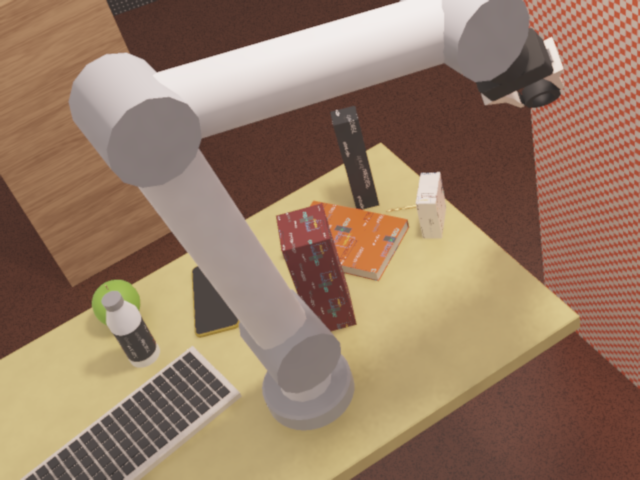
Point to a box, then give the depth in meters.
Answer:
(316, 265), 1.297 meters

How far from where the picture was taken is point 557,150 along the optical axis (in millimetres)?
1850

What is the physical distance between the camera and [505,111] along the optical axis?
9.331 feet

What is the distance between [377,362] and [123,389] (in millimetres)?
398

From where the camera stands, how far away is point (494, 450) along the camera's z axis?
2057mm

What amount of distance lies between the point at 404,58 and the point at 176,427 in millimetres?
655

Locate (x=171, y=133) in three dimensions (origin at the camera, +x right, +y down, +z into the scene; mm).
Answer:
(-145, -104, 898)

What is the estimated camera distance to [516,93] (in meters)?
1.240

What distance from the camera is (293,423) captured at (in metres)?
1.278

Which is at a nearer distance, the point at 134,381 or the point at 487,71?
the point at 487,71

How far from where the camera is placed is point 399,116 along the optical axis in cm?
294.4

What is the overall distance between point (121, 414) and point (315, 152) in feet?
5.466

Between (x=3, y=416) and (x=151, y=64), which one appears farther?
(x=151, y=64)

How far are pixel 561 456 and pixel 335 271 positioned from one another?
964 millimetres

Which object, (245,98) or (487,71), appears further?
(487,71)

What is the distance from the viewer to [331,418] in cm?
128.0

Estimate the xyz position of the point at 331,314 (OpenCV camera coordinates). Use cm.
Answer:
(1.7, 11.2, 137.5)

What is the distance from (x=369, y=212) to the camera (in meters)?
1.533
